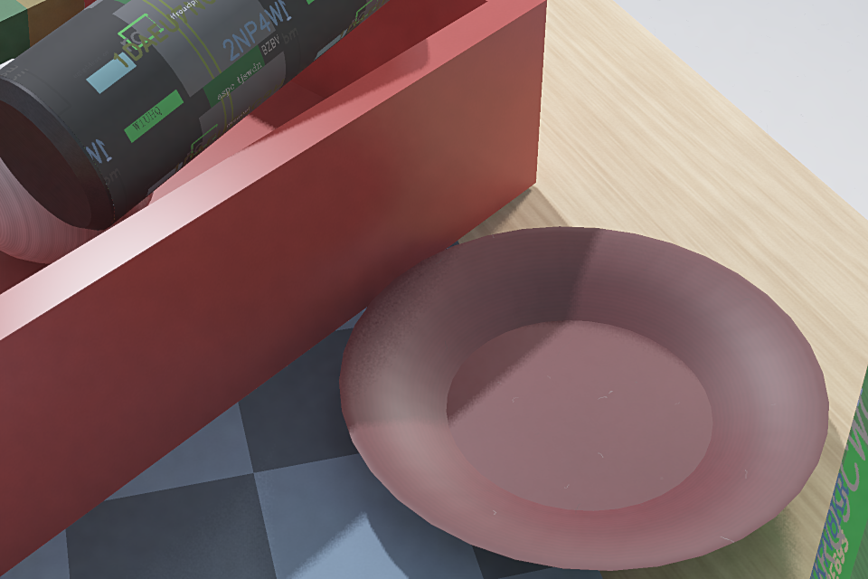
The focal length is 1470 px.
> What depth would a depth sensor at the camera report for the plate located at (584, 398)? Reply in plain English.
It's about 44 cm away.
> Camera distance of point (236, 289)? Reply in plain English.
Its depth is about 42 cm.
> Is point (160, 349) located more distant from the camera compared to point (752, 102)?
no
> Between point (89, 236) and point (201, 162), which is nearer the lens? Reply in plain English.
The nearer one is point (89, 236).
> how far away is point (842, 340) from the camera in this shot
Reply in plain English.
I'd say 47 cm.
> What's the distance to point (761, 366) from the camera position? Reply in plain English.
Looks like 44 cm.
